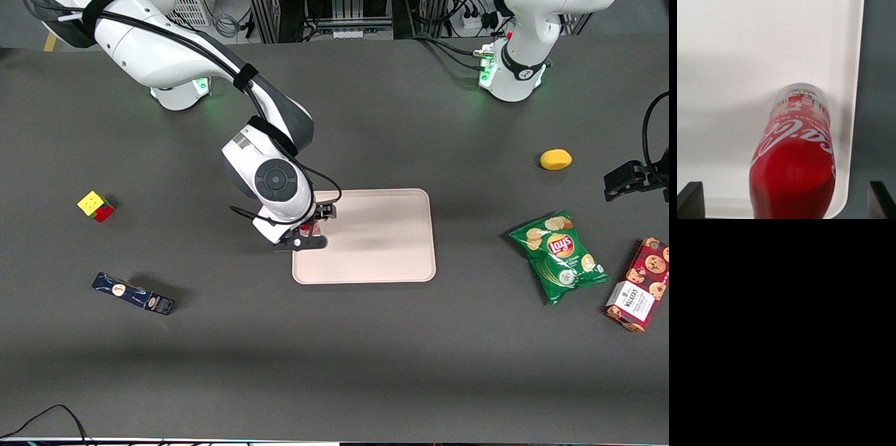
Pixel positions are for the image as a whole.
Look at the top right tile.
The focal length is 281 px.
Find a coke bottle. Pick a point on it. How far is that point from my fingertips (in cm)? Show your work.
Where the fingertips would meet: pixel (783, 186), depth: about 15.5 cm
Coke bottle: pixel (793, 156), depth: about 14.7 cm
Forward = object depth - fingertip depth = 14.7 - 15.5 = -0.8 cm
Right of the fingertips: about 0.6 cm
Down from the fingertips: about -1.9 cm
Total distance = sqrt(forward^2 + right^2 + down^2) = sqrt((-0.8)^2 + 0.6^2 + (-1.9)^2) = 2.1 cm
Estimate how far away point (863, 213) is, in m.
0.311
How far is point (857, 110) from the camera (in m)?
0.274
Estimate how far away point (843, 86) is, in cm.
26.3
